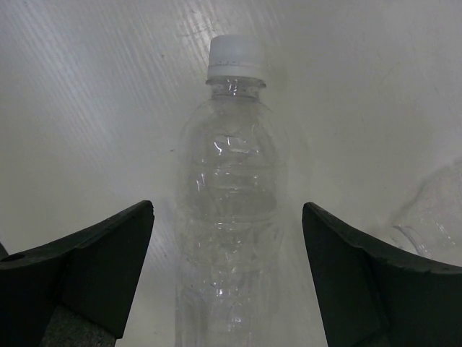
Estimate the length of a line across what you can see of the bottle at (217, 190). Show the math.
Physical span ~ 7.5 cm
Endpoints: (178, 189), (285, 194)
Span in pixels = sqrt((285 - 178)**2 + (194 - 189)**2) = 107 px
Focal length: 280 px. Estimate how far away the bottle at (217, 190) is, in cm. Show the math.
Distance = focal length * physical span / span in pixels = 280 * 7.5 / 107 = 19.6 cm
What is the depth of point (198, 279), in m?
0.202
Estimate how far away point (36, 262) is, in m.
0.070
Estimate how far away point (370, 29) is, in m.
0.183
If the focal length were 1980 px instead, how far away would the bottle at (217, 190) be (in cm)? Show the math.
Distance = focal length * physical span / span in pixels = 1980 * 7.5 / 107 = 138.8 cm
